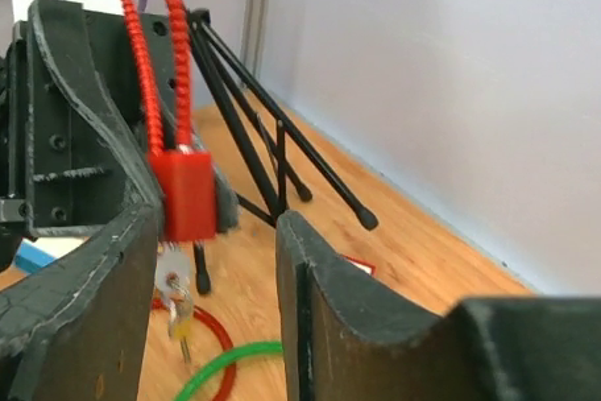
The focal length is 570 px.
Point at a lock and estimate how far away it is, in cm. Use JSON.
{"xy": [185, 187], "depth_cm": 18.3}
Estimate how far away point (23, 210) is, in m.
0.236
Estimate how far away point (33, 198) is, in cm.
22.7
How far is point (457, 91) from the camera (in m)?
0.766
